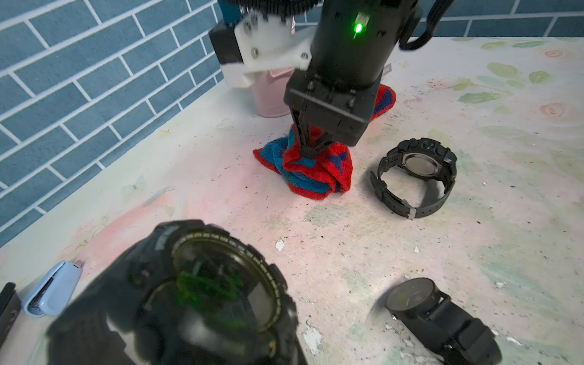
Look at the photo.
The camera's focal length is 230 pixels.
Euclidean distance pixel (443, 96) to the red-and-blue towel near (310, 175) (m) = 0.261
farther target (pixel (209, 107), the table near (342, 250)) = pixel (209, 107)
farthest of pixel (258, 236) and pixel (159, 69) = pixel (159, 69)
measured distance pixel (258, 236) to pixel (304, 68) (m) = 0.168
the red-and-blue towel near (310, 175) distance to camera (m) = 0.263
closer: pixel (304, 68) or pixel (178, 195) = pixel (304, 68)
